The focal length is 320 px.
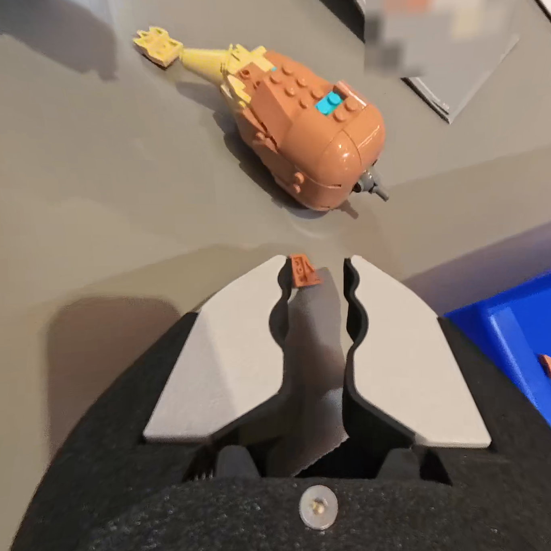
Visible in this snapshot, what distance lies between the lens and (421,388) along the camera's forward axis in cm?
6.9

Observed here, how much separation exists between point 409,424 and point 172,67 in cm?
19.8

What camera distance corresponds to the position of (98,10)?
180mm

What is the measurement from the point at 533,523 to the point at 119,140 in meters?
0.193

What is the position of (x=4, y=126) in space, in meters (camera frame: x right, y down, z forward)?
(-0.113, -0.063, 0.157)

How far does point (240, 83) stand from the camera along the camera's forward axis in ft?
0.484

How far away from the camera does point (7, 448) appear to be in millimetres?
127

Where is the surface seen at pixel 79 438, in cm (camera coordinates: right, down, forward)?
(-3.7, 3.1, 6.7)

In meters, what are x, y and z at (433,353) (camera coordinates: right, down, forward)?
(0.041, 0.020, 0.078)

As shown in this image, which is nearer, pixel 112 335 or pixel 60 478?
pixel 60 478

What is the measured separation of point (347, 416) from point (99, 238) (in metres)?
0.129

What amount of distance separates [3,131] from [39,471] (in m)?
0.138

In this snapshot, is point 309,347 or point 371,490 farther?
point 309,347

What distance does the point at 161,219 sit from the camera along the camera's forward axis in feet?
0.519

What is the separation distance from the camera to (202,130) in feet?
0.569

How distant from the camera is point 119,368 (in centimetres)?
13.9

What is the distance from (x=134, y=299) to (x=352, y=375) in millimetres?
106

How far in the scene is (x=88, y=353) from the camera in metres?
0.139

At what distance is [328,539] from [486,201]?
0.717 ft

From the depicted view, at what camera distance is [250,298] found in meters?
0.103
